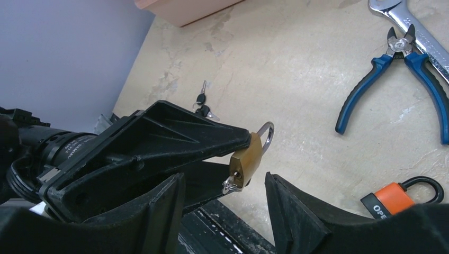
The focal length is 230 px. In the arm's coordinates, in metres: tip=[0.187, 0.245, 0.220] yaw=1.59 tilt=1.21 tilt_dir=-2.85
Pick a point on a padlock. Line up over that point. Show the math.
Padlock: pixel (247, 157)
Where the gripper would land: (244, 174)
Gap right in the image: about 0.002 m
Gap up in the image: about 0.012 m
Image right, in the arm's axes = (cos(yaw), sin(yaw)) = (cos(1.59), sin(1.59)) = (-0.019, 1.000)
Image up, in the arm's axes = (-sin(yaw), cos(yaw)) = (-1.000, -0.019)
Move = gap right * image right + gap up * image up = 0.002 * (-0.019, 1.000) + 0.012 * (-1.000, -0.019) = (-0.012, 0.002) m
Goal = tip + move = (0.187, 0.245) + (-0.012, 0.002) = (0.175, 0.247) m
Length of the move = sqrt((-0.012)^2 + 0.002^2) = 0.012 m
Lined up before moving (within 0.02 m)? 0.012 < 0.02, so yes
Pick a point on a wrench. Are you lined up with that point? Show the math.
Wrench: pixel (401, 18)
Where the gripper would land: (244, 174)
Gap right in the image: about 0.132 m
Gap up in the image: about 0.205 m
Image right, in the arm's axes = (cos(yaw), sin(yaw)) = (cos(1.59), sin(1.59)) = (-0.019, 1.000)
Image up, in the arm's axes = (-sin(yaw), cos(yaw)) = (-1.000, -0.019)
Move = gap right * image right + gap up * image up = 0.132 * (-0.019, 1.000) + 0.205 * (-1.000, -0.019) = (-0.208, 0.128) m
Goal = tip + move = (0.187, 0.245) + (-0.208, 0.128) = (-0.021, 0.373) m
Length of the move = sqrt((-0.208)^2 + 0.128^2) = 0.244 m
Lined up (within 0.02 m)? 0.244 >= 0.02, so no
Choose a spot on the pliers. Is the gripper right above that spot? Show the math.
Pliers: pixel (400, 45)
Where the gripper would land: (244, 174)
Gap right in the image: about 0.122 m
Gap up in the image: about 0.162 m
Image right, in the arm's axes = (cos(yaw), sin(yaw)) = (cos(1.59), sin(1.59)) = (-0.019, 1.000)
Image up, in the arm's axes = (-sin(yaw), cos(yaw)) = (-1.000, -0.019)
Move = gap right * image right + gap up * image up = 0.122 * (-0.019, 1.000) + 0.162 * (-1.000, -0.019) = (-0.164, 0.119) m
Goal = tip + move = (0.187, 0.245) + (-0.164, 0.119) = (0.023, 0.364) m
Length of the move = sqrt((-0.164)^2 + 0.119^2) = 0.203 m
Lined up (within 0.02 m)? 0.203 >= 0.02, so no
